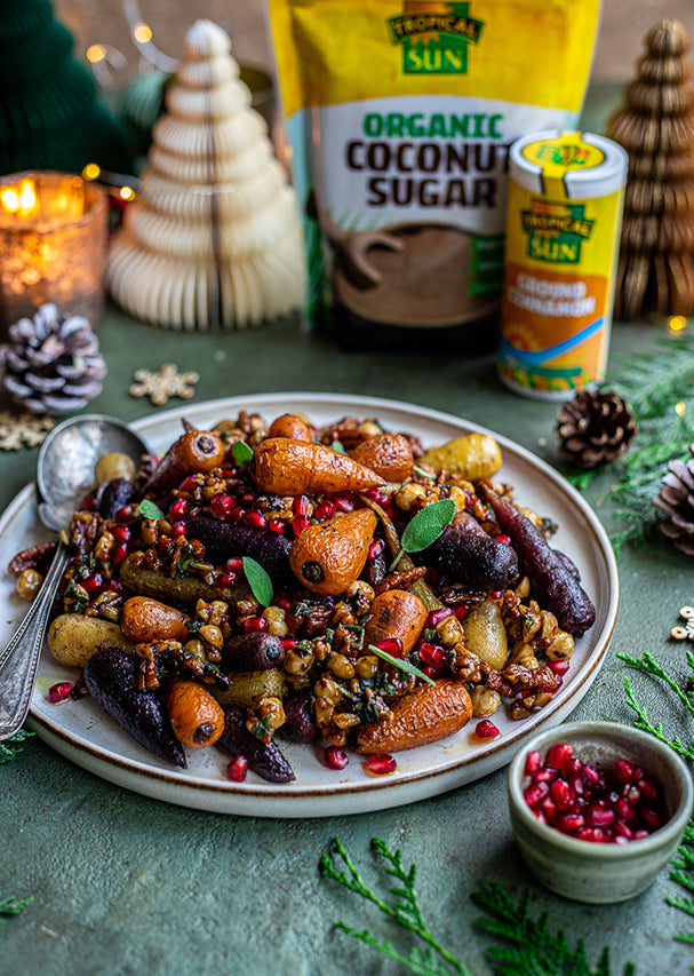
Which is farther out, the yellow packaging near (560, 262) or the roasted carrot near (308, 468)?
yellow packaging
In this image, is the yellow packaging near (560, 262) narrower than 10 centimetres?
yes
Compute the depth of the spoon bowl near (78, 462) in camera coordinates. Use cm. Number only.
67.5
How far does the purple carrot near (543, 566) extend at its longest? Use cm. Number only.
6.8
